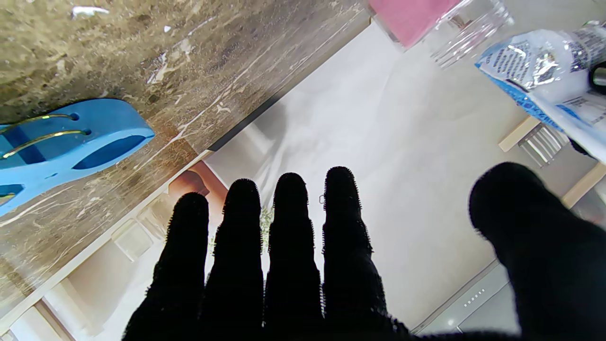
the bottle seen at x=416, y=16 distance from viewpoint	0.161 m
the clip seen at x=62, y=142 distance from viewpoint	0.149 m
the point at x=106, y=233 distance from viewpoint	0.499 m
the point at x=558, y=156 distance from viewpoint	0.609 m
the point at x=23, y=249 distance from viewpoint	0.293 m
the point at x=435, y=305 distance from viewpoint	0.609 m
